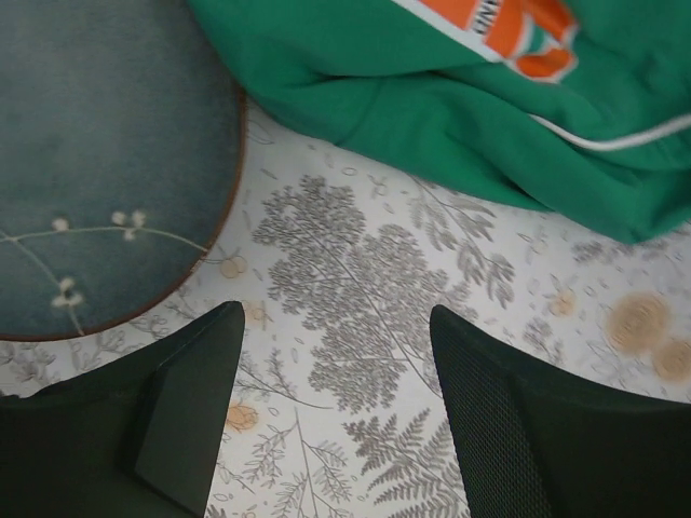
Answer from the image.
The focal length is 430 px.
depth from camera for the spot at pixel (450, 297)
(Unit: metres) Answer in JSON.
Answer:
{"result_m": 0.245}
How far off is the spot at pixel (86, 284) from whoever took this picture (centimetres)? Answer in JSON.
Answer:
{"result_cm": 21.2}
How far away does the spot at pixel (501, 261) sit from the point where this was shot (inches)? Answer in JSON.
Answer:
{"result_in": 9.5}
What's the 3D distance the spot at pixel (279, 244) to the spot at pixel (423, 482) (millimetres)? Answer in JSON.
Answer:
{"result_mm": 183}
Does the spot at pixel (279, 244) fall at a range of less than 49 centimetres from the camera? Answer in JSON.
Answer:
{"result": true}
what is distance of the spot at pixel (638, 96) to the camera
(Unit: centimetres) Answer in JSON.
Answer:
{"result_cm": 18.8}
